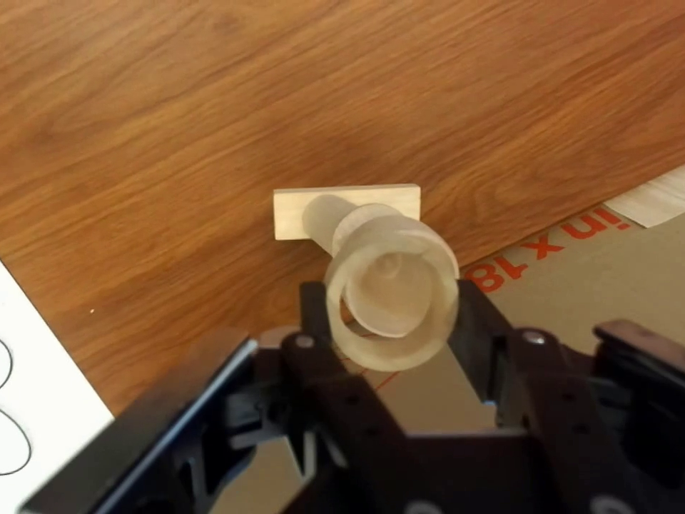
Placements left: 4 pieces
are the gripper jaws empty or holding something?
holding something
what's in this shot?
A black gripper holds a pale ring-shaped piece above a wood-grain table, with a small light wooden block, brown cardboard with red print and a white sheet with black curves nearby.
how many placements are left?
There are 4 pieces left to place.
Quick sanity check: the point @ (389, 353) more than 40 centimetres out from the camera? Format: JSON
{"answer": false}
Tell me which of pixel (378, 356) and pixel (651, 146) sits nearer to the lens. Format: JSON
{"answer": "pixel (378, 356)"}
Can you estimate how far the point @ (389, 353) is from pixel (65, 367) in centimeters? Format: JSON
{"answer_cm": 118.6}
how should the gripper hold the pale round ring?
gently, by its outer sides
